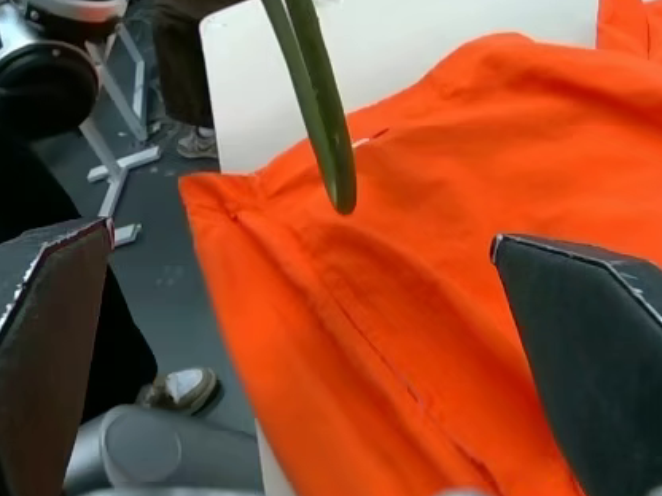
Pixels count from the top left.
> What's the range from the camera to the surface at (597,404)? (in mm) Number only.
81
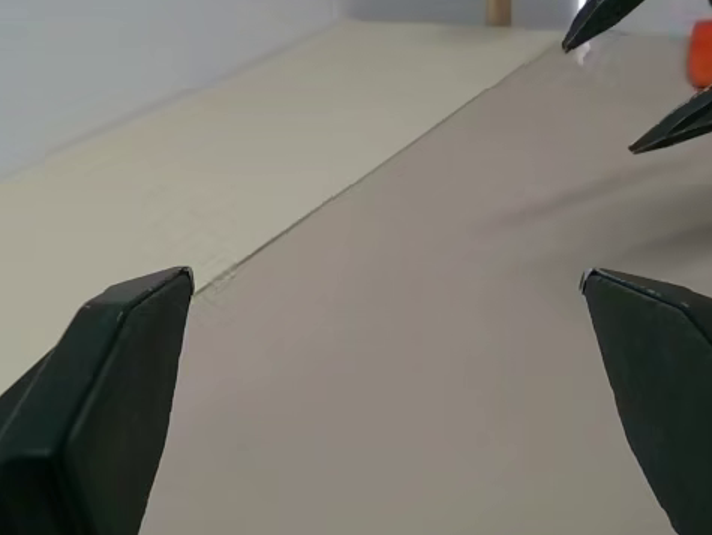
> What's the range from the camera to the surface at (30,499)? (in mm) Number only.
59
